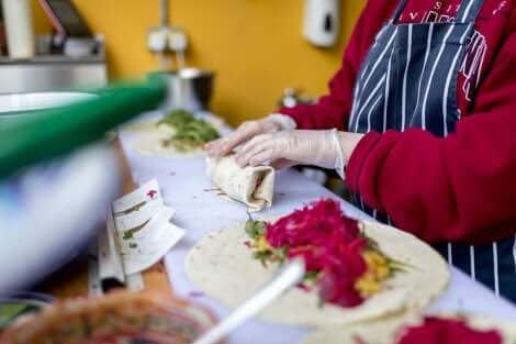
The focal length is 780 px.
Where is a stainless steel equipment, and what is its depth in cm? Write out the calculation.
Location: (188, 88)
Edges: (150, 76), (212, 91)
Size in pixels = √((212 − 150)² + (91 − 76)²) = 64 px
Real size ≈ 15.8 cm
Distance = focal length × real size ÷ size in pixels = 780 × 15.8 ÷ 64 = 192.6 cm
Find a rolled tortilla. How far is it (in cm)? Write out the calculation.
Location: (243, 181)
Edges: (208, 165), (272, 197)
Size in pixels = √((272 − 208)² + (197 − 165)²) = 72 px
Real size ≈ 11.0 cm
Distance = focal length × real size ÷ size in pixels = 780 × 11.0 ÷ 72 = 119.2 cm
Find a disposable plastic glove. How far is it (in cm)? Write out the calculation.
Location: (300, 148)
Edges: (237, 152), (355, 145)
Size in pixels = √((355 − 237)² + (152 − 145)²) = 118 px
Real size ≈ 17.9 cm
Distance = focal length × real size ÷ size in pixels = 780 × 17.9 ÷ 118 = 118.3 cm
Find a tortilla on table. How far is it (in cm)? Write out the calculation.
Location: (300, 306)
Edges: (188, 273), (447, 284)
Size in pixels = √((447 − 188)² + (284 − 273)²) = 259 px
Real size ≈ 31.5 cm
Distance = focal length × real size ÷ size in pixels = 780 × 31.5 ÷ 259 = 94.9 cm
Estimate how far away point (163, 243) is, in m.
1.026
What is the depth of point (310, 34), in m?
2.232
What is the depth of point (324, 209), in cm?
99.1
